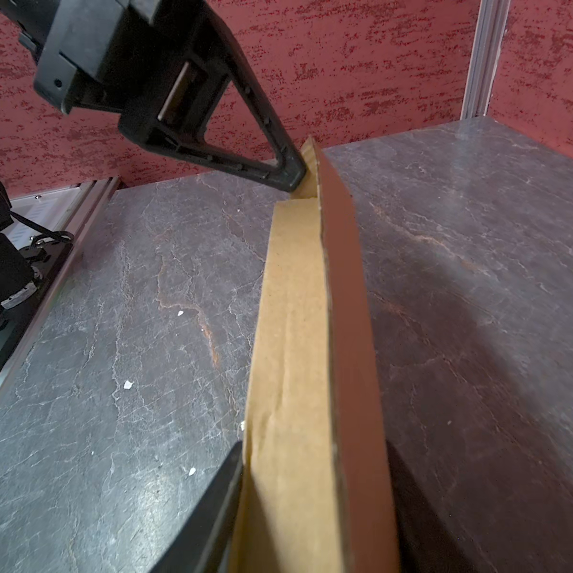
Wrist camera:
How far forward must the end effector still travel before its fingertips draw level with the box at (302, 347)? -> 0.019 meters
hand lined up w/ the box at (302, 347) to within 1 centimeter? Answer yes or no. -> No
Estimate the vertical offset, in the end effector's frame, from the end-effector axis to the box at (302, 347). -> Up: 0.024 meters
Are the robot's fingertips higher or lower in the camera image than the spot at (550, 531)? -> Higher
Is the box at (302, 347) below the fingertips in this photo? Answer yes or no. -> No
